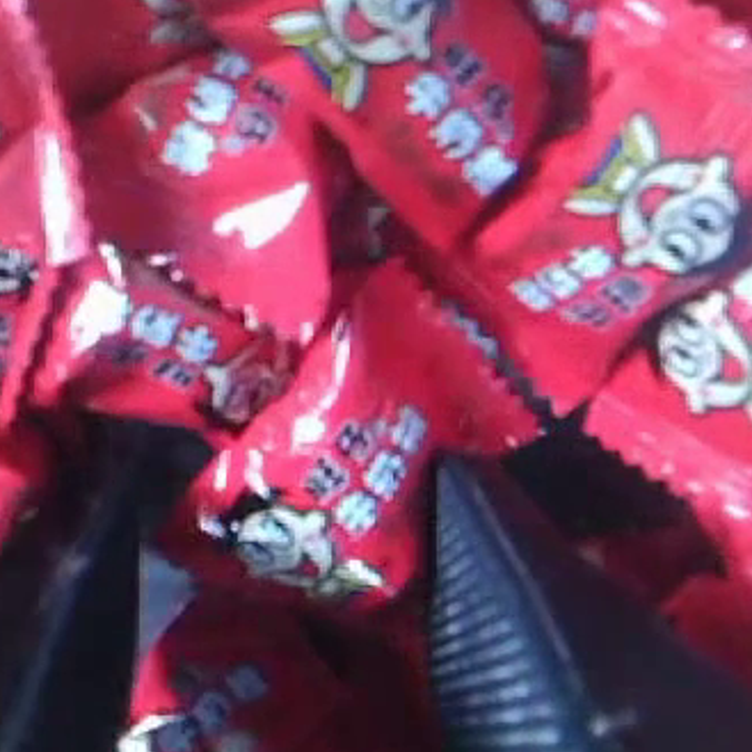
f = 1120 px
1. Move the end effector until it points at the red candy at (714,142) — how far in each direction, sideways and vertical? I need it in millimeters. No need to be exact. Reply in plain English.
It needs 38 mm to the right and 45 mm up.
